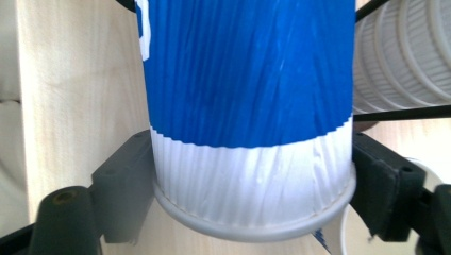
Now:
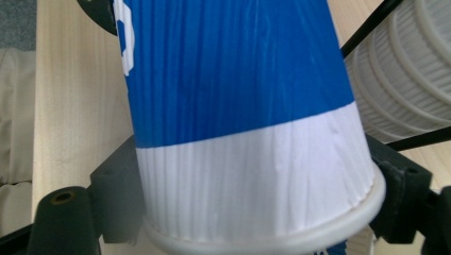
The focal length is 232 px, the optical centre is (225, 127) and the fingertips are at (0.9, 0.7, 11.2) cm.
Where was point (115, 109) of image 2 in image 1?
[110, 36]
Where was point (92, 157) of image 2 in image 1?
[84, 85]
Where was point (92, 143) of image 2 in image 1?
[84, 71]
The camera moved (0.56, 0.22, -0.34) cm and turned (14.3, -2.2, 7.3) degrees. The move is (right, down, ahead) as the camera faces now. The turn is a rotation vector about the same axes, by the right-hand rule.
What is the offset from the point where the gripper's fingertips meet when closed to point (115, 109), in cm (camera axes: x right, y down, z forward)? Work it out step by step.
Match in image 1: (110, 36)
Lens distortion: small
With the camera's turn undone = (110, 36) rotated by (-14.3, 2.2, -7.3) degrees = (120, 112)
Disparity in x = 120 − 115 = 5 px, too small to triangulate
Estimated depth ≈ 20.9 cm
Right of the camera = (x − centre x) × depth ÷ focal length = (115 − 225) × 20.9 ÷ 232 = -9.9 cm
Down from the camera = (y − centre y) × depth ÷ focal length = (109 − 127) × 20.9 ÷ 232 = -1.6 cm
Offset = (right, down, depth) − fingertips = (-9.9, -1.6, 20.9) − (0.9, 0.7, 11.2) = (-10.8, -2.3, 9.7) cm
Between the fingers? no
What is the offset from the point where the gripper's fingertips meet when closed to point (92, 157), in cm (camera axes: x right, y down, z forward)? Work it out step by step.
Match in image 1: (84, 85)
Lens distortion: small
With the camera's turn undone = (84, 85) rotated by (-14.3, 2.2, -7.3) degrees = (96, 161)
Disparity in x = 96 − 92 = 4 px, too small to triangulate
Estimated depth ≈ 19.5 cm
Right of the camera = (x − centre x) × depth ÷ focal length = (92 − 225) × 19.5 ÷ 232 = -11.2 cm
Down from the camera = (y − centre y) × depth ÷ focal length = (157 − 127) × 19.5 ÷ 232 = 2.5 cm
Offset = (right, down, depth) − fingertips = (-11.2, 2.5, 19.5) − (0.9, 0.7, 11.2) = (-12.1, 1.8, 8.3) cm
Between the fingers? no
